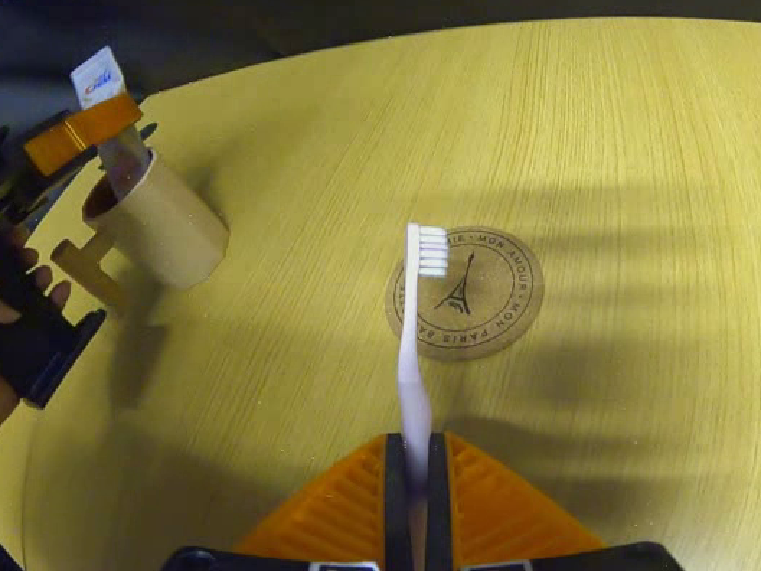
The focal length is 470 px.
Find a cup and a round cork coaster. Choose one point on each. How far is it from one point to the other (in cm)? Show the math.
Cup: at (160, 222), depth: about 29.2 cm
Round cork coaster: at (482, 306), depth: about 24.2 cm
Offset in the image plane: about 21.5 cm
Depth offset = 29.2 - 24.2 = 5.0 cm
Straight-line distance = sqrt(offset in the image plane^2 + depth offset^2) = sqrt(21.5^2 + 5.0^2) = 22.1 cm
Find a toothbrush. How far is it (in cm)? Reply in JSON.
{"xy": [424, 263], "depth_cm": 17.7}
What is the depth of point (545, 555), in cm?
7.4
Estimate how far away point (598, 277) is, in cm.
23.1
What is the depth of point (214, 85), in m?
0.595
